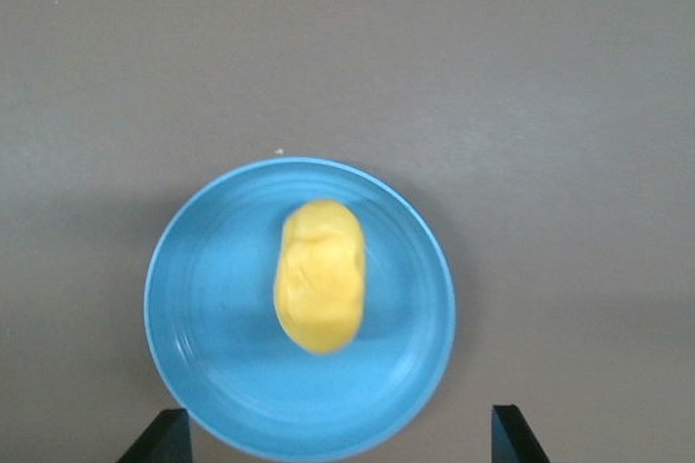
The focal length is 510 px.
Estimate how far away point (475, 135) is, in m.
0.334
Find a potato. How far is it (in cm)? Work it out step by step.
Pixel: (319, 275)
Edge pixels: (319, 200), (319, 353)
Apparent size = 353 − 200 = 153 px
Physical size ≈ 9.3 cm
Depth = focal length × physical size ÷ apparent size = 510 × 9.3 ÷ 153 = 31.0 cm
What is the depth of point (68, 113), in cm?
33.8
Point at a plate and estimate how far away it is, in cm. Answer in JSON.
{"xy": [200, 307], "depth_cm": 34.0}
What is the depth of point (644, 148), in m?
0.333
